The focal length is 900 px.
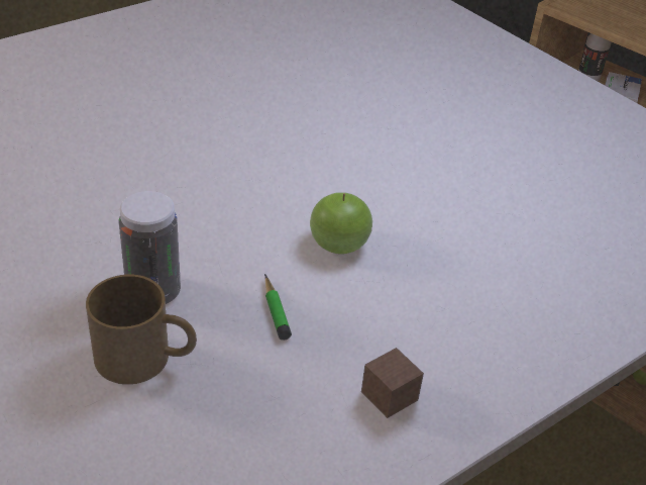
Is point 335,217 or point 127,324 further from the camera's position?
point 335,217

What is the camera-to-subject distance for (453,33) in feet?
5.541

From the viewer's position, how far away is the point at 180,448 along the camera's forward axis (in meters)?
0.939

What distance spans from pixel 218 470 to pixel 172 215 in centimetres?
29.1

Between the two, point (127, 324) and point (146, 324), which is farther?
point (127, 324)

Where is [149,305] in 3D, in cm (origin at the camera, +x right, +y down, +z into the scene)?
(-19.8, 7.2, 102.7)

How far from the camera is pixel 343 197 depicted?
1.152 meters

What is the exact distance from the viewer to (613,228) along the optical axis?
4.167 feet

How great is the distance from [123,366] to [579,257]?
2.033 ft

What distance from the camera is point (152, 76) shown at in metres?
1.508

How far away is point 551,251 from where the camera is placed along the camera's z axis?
122.5cm

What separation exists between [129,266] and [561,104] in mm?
818

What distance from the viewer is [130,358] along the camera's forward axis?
0.972 m

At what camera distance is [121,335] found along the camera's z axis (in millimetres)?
948

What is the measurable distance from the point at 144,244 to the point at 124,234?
0.087 feet

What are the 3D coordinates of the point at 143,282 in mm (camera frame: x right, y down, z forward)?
(-201, 45, 1007)

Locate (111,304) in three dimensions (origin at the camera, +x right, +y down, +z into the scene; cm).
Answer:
(-24.1, 7.1, 102.1)

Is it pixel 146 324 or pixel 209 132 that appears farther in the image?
pixel 209 132

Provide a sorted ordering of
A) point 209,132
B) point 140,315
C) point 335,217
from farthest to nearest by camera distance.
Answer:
point 209,132
point 335,217
point 140,315

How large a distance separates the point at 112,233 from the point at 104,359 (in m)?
0.258

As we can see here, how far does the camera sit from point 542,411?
3.316 feet

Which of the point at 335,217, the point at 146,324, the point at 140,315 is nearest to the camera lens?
the point at 146,324

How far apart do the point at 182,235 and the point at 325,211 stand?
0.655ft
